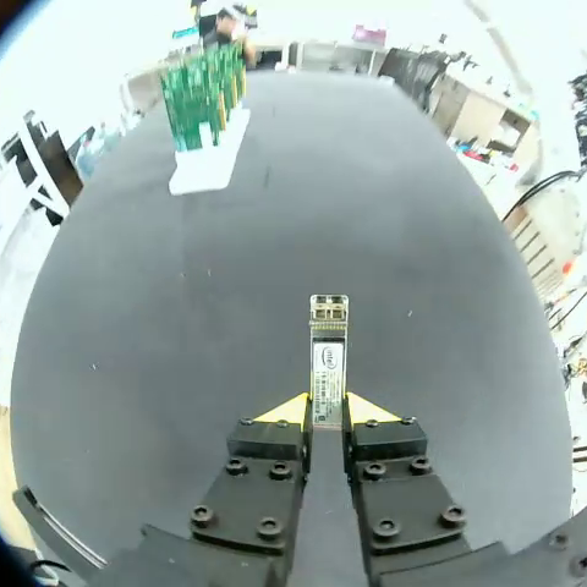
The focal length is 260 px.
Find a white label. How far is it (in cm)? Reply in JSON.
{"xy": [327, 354], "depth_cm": 10.9}
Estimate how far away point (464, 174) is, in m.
0.35
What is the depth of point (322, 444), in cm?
15.6
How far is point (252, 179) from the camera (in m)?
0.28
